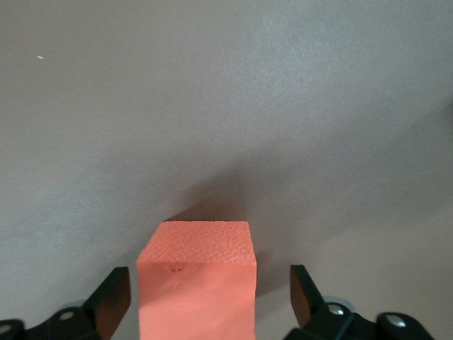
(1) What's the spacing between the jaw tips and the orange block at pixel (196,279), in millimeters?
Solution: 34
